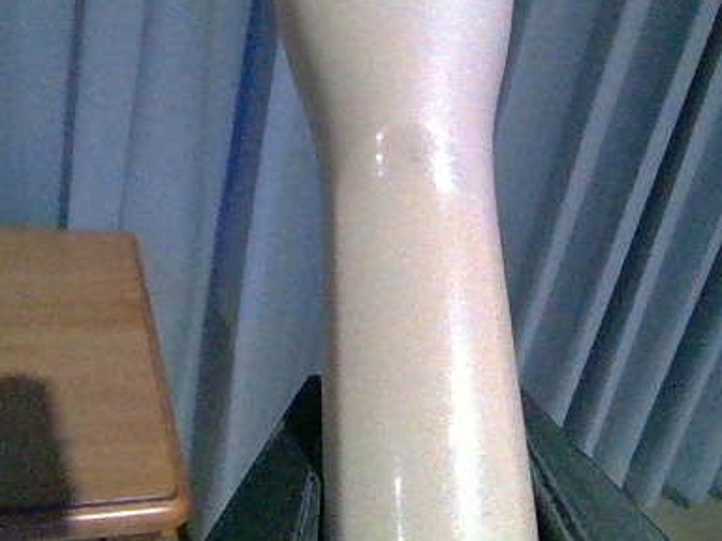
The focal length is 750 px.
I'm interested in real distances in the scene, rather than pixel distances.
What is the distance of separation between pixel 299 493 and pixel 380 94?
0.05 meters

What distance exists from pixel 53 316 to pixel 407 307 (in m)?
0.64

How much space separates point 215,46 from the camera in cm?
77.9

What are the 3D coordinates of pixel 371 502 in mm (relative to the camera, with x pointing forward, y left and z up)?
(78, -1, -24)

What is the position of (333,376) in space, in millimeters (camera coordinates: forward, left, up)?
(85, 3, -12)

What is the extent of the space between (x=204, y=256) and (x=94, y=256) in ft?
0.53

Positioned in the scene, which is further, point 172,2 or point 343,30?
point 172,2

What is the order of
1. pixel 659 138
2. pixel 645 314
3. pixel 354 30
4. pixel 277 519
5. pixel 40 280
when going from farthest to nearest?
pixel 645 314
pixel 659 138
pixel 40 280
pixel 354 30
pixel 277 519

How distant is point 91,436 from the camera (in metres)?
0.54

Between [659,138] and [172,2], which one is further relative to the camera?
[659,138]

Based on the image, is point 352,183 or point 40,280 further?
point 40,280

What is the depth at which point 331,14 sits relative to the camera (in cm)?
9.5

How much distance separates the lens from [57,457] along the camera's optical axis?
0.51 meters

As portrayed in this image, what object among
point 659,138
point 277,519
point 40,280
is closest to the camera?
point 277,519

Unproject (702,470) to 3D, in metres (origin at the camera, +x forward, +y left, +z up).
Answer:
(1.350, -0.605, -0.355)

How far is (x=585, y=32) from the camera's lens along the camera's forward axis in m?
0.85

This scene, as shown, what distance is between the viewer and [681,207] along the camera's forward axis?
103.2 centimetres

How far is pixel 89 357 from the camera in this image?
2.033 feet

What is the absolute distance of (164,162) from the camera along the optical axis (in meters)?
0.82

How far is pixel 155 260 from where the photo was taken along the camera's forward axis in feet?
2.89

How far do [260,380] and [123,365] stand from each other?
14.64 inches

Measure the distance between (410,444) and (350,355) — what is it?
0.01 meters

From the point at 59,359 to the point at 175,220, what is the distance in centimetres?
29.0
